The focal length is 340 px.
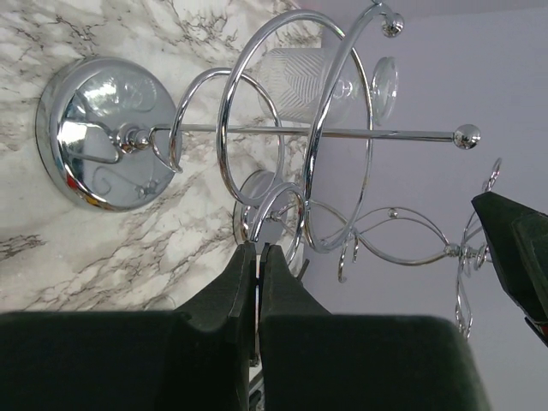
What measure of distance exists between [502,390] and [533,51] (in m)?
0.63

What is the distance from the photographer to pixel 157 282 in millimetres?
413

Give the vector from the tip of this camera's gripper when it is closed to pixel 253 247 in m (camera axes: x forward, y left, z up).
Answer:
(-0.013, 0.003, 0.003)

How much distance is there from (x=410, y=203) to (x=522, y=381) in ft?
1.29

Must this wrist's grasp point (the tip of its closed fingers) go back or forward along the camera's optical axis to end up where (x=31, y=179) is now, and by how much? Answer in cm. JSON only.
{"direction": "forward", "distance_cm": 12.4}

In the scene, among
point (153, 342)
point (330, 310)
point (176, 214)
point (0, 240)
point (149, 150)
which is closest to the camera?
point (153, 342)

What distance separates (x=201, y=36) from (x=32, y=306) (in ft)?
1.12

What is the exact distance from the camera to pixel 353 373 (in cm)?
3.0

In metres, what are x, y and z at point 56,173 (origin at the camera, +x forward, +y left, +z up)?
(0.288, 0.192, 0.031)

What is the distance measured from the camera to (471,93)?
61.7cm

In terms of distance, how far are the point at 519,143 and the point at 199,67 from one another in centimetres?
55.9

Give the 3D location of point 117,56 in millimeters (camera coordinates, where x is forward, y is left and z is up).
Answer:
(320, 154, 147)

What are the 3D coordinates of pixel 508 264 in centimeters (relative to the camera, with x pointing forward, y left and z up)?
(23.4, -16.3, -3.8)

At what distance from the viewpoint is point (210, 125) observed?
44.5cm

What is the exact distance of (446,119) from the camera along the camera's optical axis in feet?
2.12

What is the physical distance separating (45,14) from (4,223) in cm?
16.9

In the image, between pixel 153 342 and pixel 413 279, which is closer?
pixel 153 342

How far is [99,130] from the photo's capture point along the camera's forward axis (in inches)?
12.15

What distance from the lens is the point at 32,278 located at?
28.6cm

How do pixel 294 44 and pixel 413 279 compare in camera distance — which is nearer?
pixel 294 44

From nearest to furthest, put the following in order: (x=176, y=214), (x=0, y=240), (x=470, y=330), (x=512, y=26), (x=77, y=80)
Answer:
(x=0, y=240) < (x=77, y=80) < (x=176, y=214) < (x=512, y=26) < (x=470, y=330)

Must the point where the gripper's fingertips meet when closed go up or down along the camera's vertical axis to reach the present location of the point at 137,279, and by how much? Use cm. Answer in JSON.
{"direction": "down", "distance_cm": 6.2}

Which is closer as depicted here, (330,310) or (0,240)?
(0,240)

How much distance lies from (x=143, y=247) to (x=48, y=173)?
133 millimetres

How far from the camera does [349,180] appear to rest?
75.4cm

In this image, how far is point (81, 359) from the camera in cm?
3.1

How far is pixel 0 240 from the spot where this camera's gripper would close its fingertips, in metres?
0.24
